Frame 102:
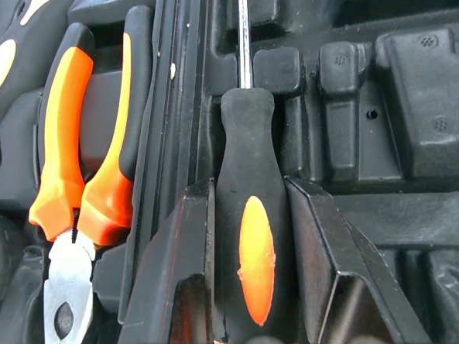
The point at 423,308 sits 8.6 cm from the camera.
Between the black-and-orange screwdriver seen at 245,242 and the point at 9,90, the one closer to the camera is the black-and-orange screwdriver seen at 245,242.
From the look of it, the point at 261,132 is 9.0 cm from the camera.
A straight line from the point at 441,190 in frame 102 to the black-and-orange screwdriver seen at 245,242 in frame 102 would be 6.4 cm long.
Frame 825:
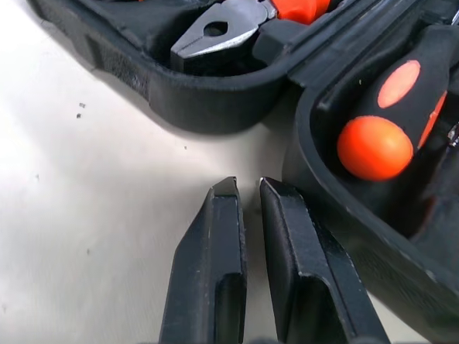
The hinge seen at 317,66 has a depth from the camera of 9.8 cm.
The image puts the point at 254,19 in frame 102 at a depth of 12.5 cm.
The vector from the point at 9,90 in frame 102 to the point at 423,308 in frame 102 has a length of 18.7 cm.
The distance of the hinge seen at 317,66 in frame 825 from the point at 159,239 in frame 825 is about 7.4 cm.
